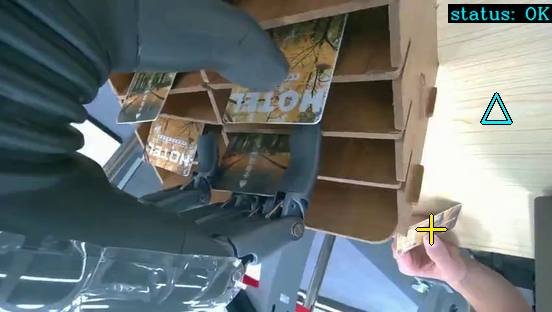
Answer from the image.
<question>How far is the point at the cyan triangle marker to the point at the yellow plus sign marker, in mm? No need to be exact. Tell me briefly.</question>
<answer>About 197 millimetres.</answer>
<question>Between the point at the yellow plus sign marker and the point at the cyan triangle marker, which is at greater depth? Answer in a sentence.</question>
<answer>My answer is the point at the yellow plus sign marker.</answer>
